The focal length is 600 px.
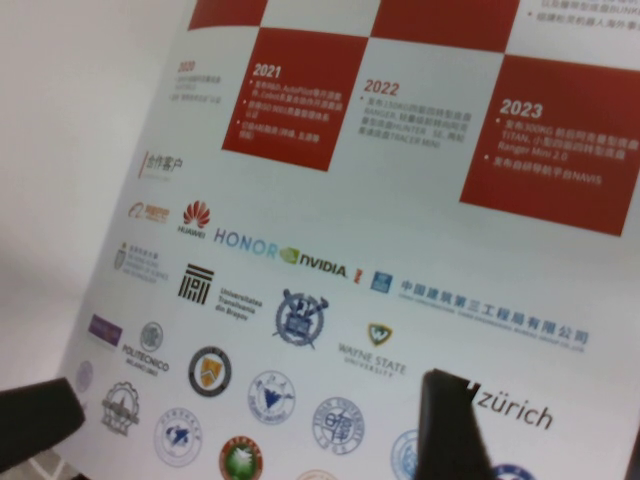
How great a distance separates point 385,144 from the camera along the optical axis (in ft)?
0.654

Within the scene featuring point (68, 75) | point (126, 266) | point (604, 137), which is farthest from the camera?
point (68, 75)

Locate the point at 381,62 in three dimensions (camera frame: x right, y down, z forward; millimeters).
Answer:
(22, -66, 205)

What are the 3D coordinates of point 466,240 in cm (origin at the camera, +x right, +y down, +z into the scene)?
(4.6, -0.5, 18.4)

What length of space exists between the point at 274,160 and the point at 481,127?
0.072m

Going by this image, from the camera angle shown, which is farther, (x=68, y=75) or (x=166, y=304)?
(x=68, y=75)

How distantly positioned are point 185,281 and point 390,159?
0.287ft

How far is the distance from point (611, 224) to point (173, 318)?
0.488 ft

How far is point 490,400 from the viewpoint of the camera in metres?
0.174

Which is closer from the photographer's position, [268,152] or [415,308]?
[415,308]

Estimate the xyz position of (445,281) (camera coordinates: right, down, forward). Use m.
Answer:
(0.040, 0.008, 0.184)

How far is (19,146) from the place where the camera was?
0.288 m

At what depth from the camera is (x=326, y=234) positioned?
0.202 m

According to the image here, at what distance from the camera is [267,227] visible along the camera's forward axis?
21.2 cm

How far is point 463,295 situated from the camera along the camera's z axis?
182mm

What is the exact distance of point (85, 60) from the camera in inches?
11.10

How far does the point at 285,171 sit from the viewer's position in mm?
213

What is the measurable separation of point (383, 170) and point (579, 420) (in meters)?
0.094

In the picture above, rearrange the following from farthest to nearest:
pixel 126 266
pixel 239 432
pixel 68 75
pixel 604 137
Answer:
1. pixel 68 75
2. pixel 126 266
3. pixel 239 432
4. pixel 604 137

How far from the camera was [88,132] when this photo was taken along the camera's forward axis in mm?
278

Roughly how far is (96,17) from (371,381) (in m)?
0.213

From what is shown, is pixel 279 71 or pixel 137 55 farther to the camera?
pixel 137 55
